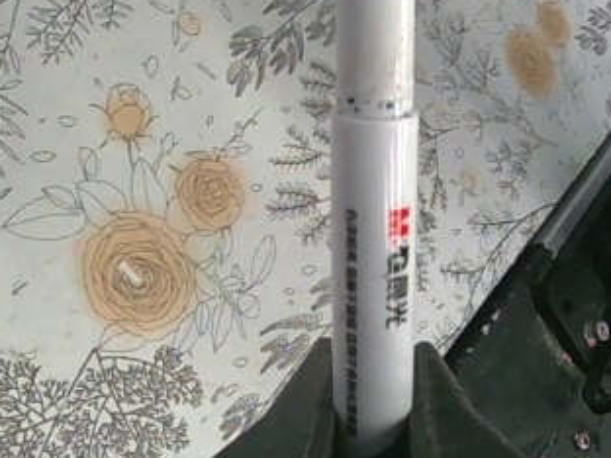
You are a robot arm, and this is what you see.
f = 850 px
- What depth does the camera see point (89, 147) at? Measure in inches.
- 11.1 inches.
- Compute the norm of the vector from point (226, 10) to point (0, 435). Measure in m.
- 0.174 metres.
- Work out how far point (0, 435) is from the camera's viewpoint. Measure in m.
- 0.244 metres.
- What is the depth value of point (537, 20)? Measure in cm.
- 45.7 centimetres.
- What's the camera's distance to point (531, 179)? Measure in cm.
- 42.0 centimetres.
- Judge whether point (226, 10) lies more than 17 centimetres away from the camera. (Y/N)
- Y.
